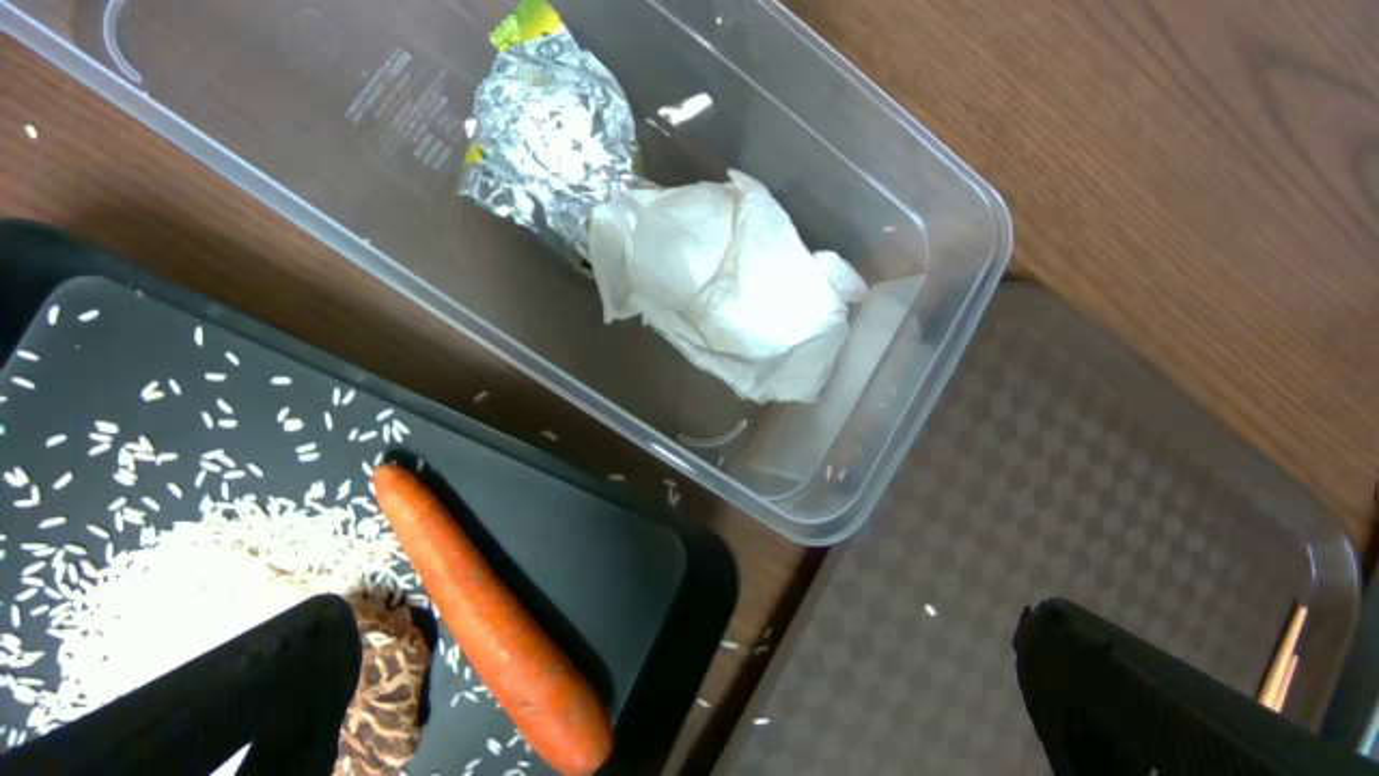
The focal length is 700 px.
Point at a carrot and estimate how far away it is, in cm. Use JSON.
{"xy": [533, 680], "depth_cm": 25.3}
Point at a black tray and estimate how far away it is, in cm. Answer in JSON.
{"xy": [619, 572], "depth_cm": 28.8}
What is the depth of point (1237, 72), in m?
0.39
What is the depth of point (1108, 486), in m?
0.35
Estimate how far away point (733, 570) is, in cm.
28.4
